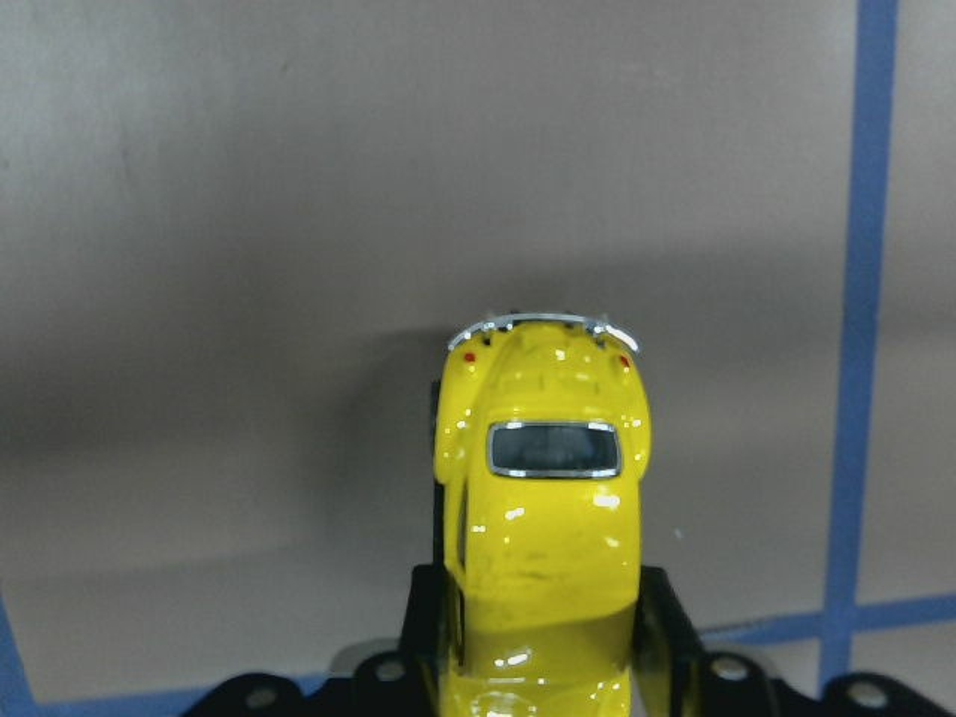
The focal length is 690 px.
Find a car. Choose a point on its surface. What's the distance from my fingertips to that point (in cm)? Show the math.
Where the fingertips would meet: pixel (535, 609), depth ≈ 16.0 cm
Car: pixel (545, 492), depth ≈ 13.3 cm
Forward = object depth - fingertip depth = 13.3 - 16.0 = -2.7 cm
Right of the fingertips ≈ 0.0 cm
Down from the fingertips ≈ -3.2 cm
Straight-line distance = √(forward² + right² + down²) = √((-2.7)² + 0.0² + (-3.2)²) = 4.2 cm
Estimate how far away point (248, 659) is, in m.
0.20
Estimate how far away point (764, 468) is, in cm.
19.7
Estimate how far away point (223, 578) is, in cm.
19.4
